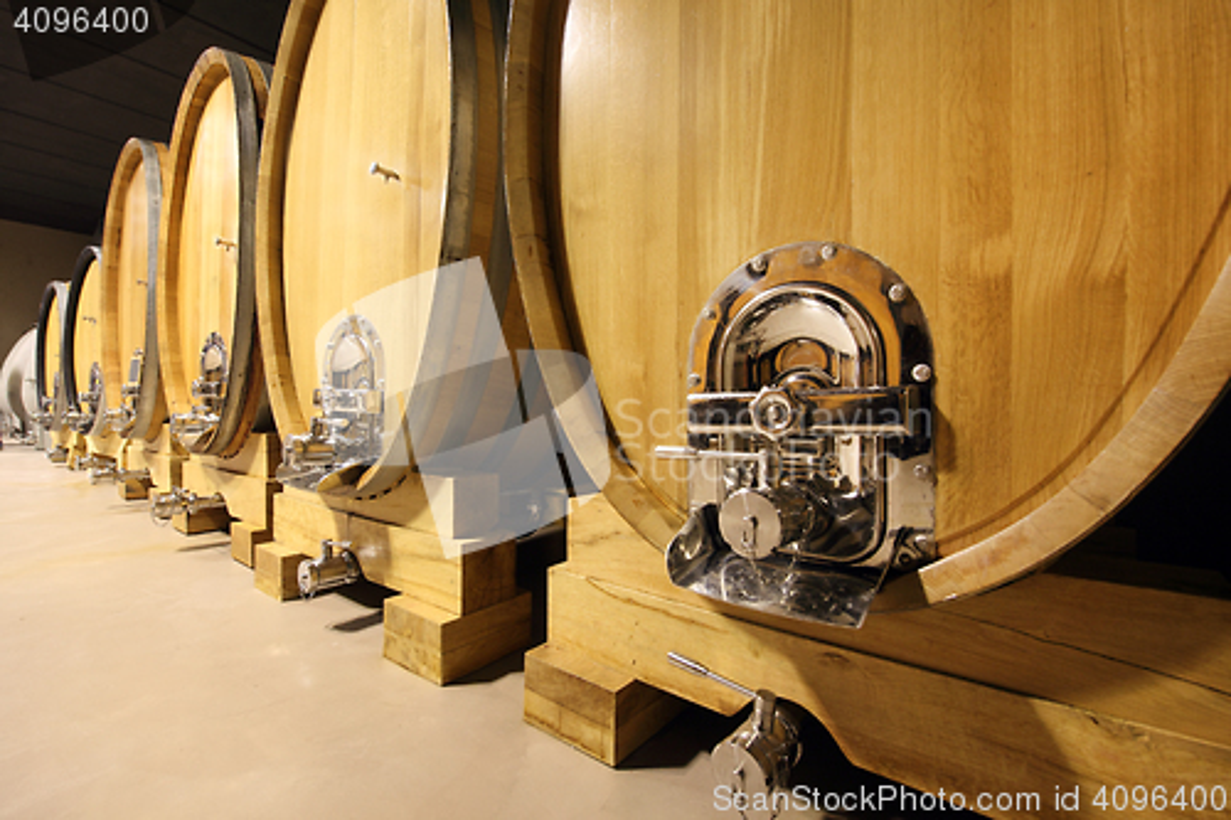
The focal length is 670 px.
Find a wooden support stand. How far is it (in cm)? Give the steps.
Pixel: (424, 579)
Edge pixels: (274, 525), (528, 639)
Size in pixels = sqrt((528 - 274)^2 + (639 - 525)^2) = 278 px
True size ≈ 85.9 cm
Depth = focal length * true size / size in pixels = 670 * 85.9 / 278 = 207.0 cm
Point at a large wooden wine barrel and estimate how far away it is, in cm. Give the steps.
Pixel: (212, 257)
Edge pixels: (208, 449), (217, 50)
Size in pixels = sqrt((217 - 208)^2 + (449 - 50)^2) = 399 px
True size ≈ 209.6 cm
Depth = focal length * true size / size in pixels = 670 * 209.6 / 399 = 352.0 cm
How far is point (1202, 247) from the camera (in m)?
0.961
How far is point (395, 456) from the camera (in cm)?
206.7
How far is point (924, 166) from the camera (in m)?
1.142
